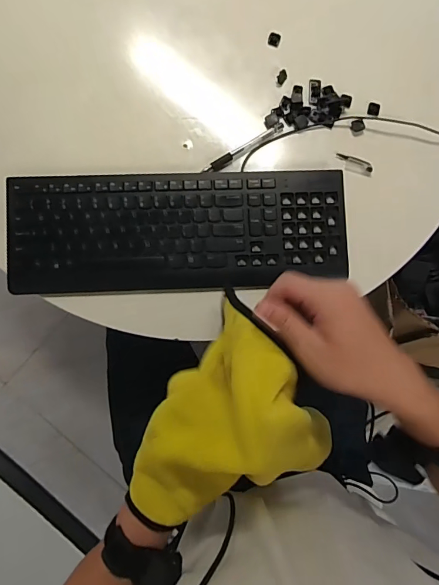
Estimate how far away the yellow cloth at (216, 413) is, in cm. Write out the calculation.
Edges: (277, 344), (153, 529)
Physical size parallel to the image plane ≈ 21.8 cm
Size in pixels = √((277 - 153)² + (529 - 344)²) = 223 px
Focal length ≈ 400 px
Depth = focal length × physical size / size in pixels = 400 × 21.8 / 223 = 39.1 cm
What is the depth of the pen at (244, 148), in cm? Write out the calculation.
Edges: (206, 172), (283, 124)
Physical size parallel to the image plane ≈ 11.9 cm
Size in pixels = √((283 - 206)² + (172 - 124)²) = 91 px
Depth = focal length × physical size / size in pixels = 400 × 11.9 / 91 = 52.3 cm
